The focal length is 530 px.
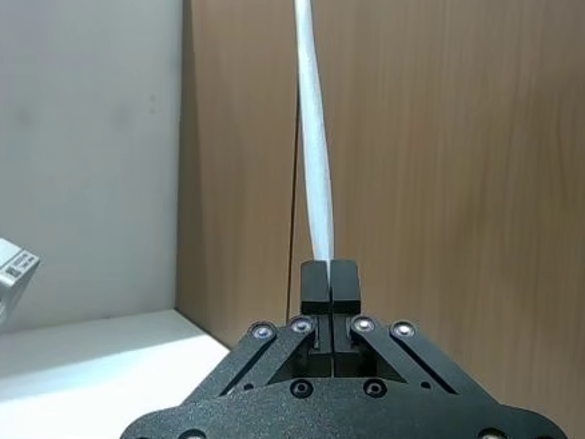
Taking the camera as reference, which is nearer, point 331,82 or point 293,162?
point 331,82

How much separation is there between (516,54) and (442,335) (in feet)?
0.81

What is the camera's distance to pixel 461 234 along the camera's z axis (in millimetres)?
449

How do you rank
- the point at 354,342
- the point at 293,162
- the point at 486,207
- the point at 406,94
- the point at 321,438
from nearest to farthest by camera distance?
the point at 321,438, the point at 354,342, the point at 486,207, the point at 406,94, the point at 293,162

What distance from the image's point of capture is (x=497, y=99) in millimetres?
410

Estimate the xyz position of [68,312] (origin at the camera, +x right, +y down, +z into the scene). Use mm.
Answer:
(-369, 154, 868)

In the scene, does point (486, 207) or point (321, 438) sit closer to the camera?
point (321, 438)

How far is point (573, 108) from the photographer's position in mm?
363

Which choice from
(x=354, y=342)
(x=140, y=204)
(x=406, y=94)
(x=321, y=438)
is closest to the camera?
(x=321, y=438)

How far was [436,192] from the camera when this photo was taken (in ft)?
1.53

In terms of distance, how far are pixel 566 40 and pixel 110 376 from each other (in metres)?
0.65

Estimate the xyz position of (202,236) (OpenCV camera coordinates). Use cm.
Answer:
(-14.8, 2.8, 86.4)

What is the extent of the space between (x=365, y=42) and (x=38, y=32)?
503 millimetres

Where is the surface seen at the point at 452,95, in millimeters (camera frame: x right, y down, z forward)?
(136, -106, 444)

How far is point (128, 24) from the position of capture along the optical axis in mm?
818

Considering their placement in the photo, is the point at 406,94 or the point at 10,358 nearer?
the point at 406,94

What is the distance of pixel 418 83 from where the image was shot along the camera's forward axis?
47.2 centimetres

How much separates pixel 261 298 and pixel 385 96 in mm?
346

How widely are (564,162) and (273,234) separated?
39.3 centimetres

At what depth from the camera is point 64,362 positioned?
74.7cm

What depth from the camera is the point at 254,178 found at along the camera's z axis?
0.72m

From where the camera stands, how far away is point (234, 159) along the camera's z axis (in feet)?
2.50

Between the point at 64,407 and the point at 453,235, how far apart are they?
19.54 inches
